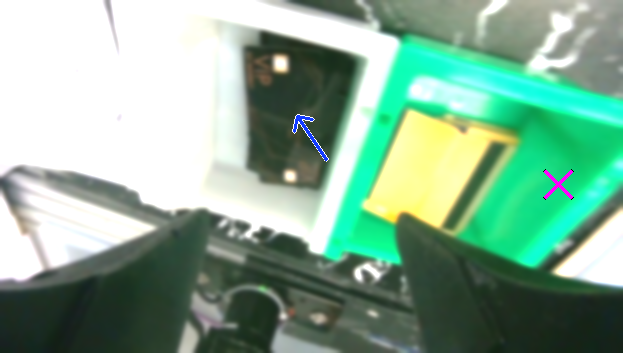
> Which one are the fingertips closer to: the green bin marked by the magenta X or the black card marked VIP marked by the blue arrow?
The black card marked VIP sits closer.
